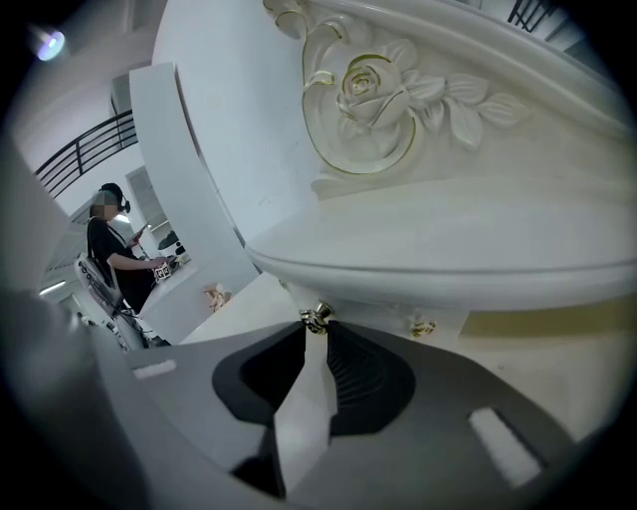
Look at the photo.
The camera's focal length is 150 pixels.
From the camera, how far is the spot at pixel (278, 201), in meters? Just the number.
0.375
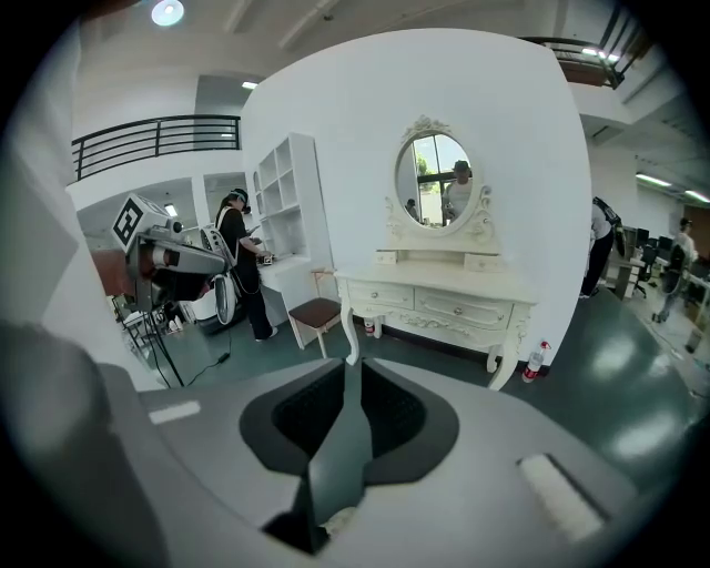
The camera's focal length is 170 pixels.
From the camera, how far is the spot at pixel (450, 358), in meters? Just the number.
1.163
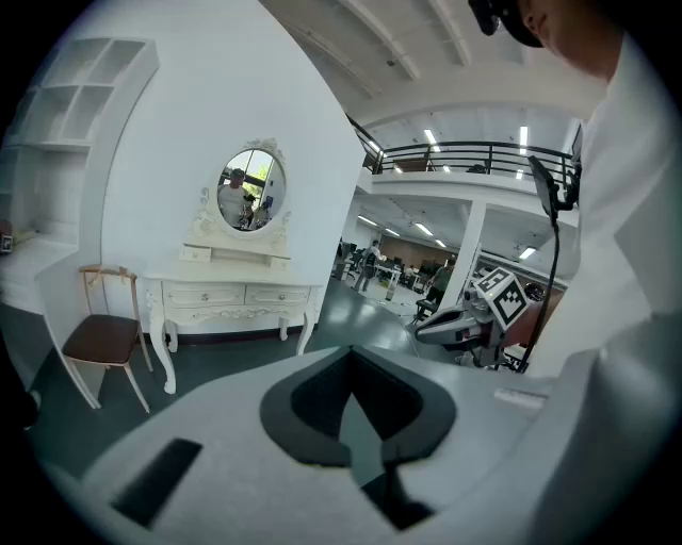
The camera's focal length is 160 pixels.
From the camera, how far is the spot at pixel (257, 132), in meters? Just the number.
0.875
